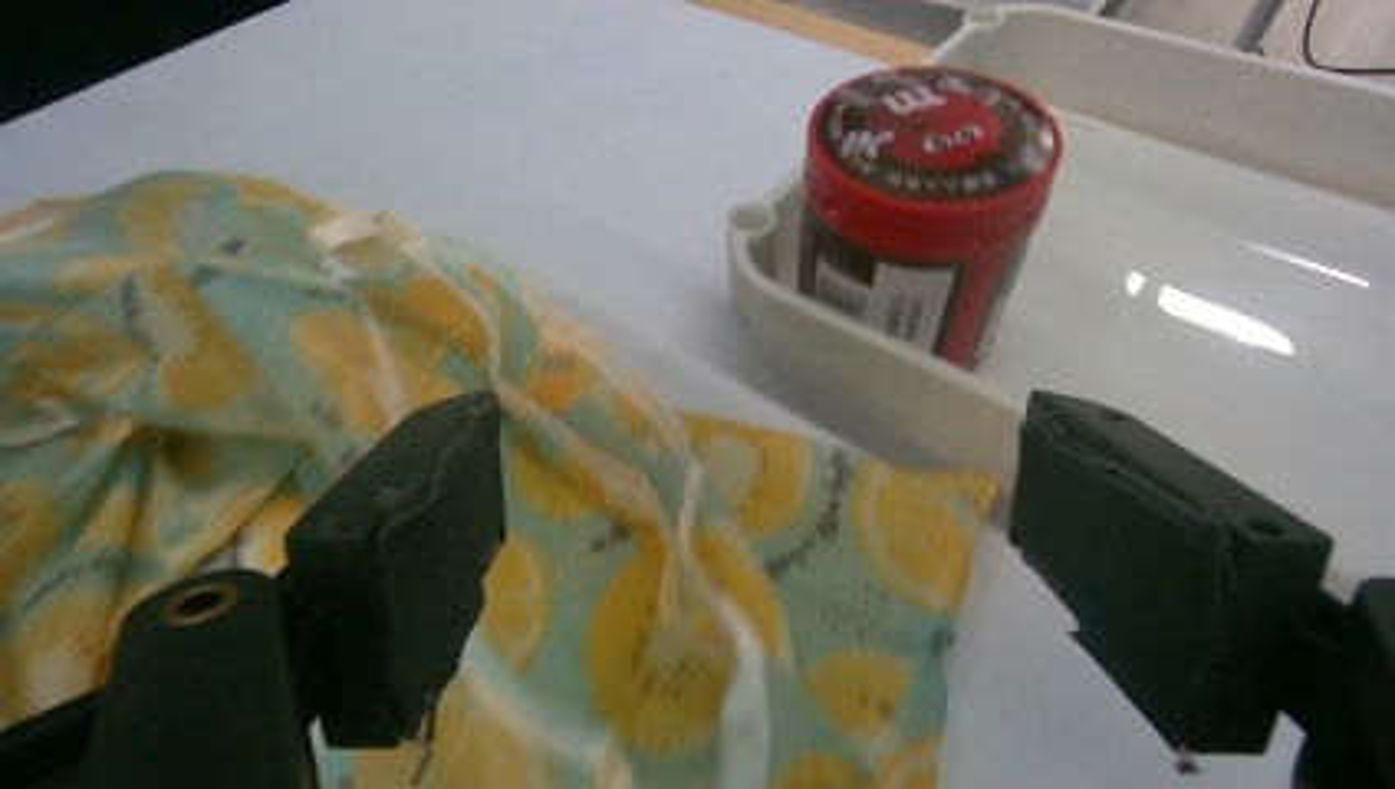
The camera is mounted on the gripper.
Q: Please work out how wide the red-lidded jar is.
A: approx. 2.4 in
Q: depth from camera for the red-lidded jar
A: approx. 6.9 in
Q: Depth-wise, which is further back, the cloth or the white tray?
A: the white tray
